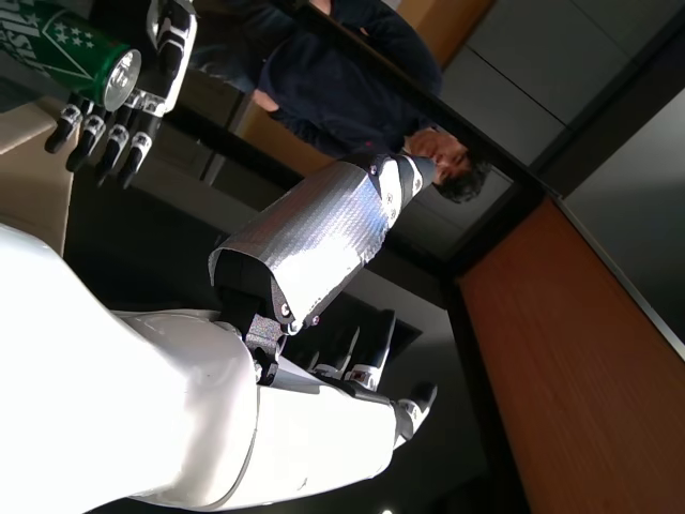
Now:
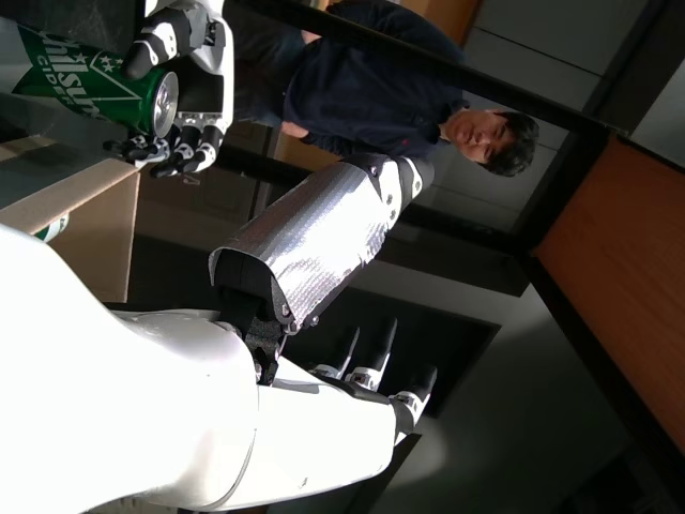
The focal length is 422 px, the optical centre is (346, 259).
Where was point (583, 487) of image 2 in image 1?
[460, 489]
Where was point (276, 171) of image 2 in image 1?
[232, 148]
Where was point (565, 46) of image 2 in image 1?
[542, 89]
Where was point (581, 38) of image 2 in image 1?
[558, 85]
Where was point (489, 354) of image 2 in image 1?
[405, 356]
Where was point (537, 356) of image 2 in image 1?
[448, 366]
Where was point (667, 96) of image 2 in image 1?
[614, 161]
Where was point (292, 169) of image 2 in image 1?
[252, 150]
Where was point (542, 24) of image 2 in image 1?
[527, 61]
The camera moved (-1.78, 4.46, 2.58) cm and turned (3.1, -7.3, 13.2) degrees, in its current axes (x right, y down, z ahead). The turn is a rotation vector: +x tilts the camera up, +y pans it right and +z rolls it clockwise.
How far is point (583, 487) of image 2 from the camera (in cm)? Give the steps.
Match in image 1: (460, 489)
Lens distortion: small
With the camera's turn undone = (460, 489) rotated by (-3.1, 7.3, -13.2) degrees = (582, 491)
Parallax in y = 491 − 487 = 4 px, too small to triangulate
Depth by eye ≈ 428.9 cm
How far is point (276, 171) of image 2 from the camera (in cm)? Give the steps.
Match in image 1: (232, 148)
Lens distortion: small
With the camera's turn undone = (232, 148) rotated by (-3.1, 7.3, -13.2) degrees = (270, 196)
Parallax in y = 196 − 171 = 25 px
Pixels from centre = 196 − 259 = -63 px
Depth = (focal length × move down − pixels from centre × move ahead) / parallax = (422 × 4.46 − (-63) × 2.58) / 25 = (1882.12 − (-162.54)) / 25 = 2044.66 / 25 = 81.8 cm
